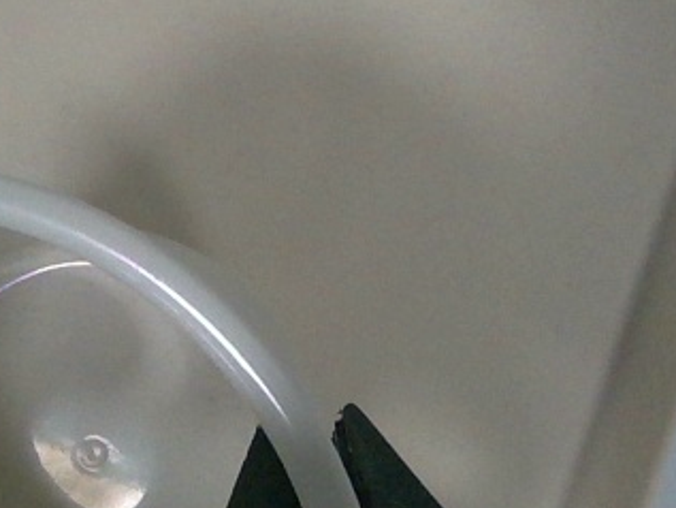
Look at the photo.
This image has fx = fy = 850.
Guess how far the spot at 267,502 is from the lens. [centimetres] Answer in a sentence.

The spot at 267,502 lies at roughly 8.2 centimetres from the camera.

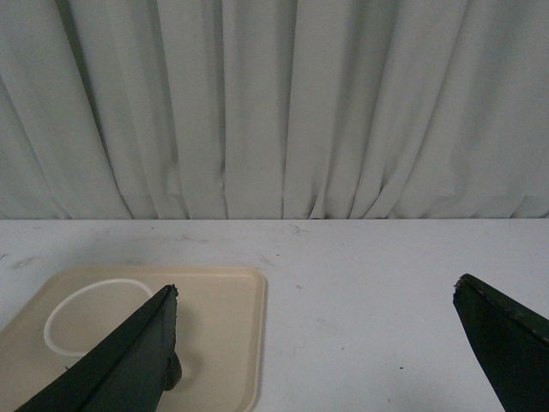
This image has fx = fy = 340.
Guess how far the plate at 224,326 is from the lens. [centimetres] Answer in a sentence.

The plate at 224,326 lies at roughly 42.1 centimetres from the camera.

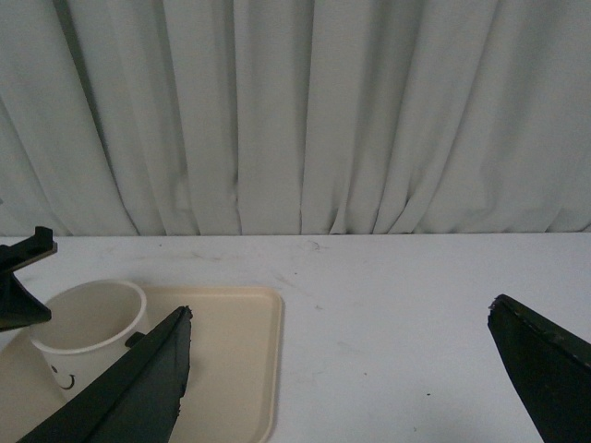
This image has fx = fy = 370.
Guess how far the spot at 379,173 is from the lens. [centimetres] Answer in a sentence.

The spot at 379,173 lies at roughly 55.8 centimetres from the camera.

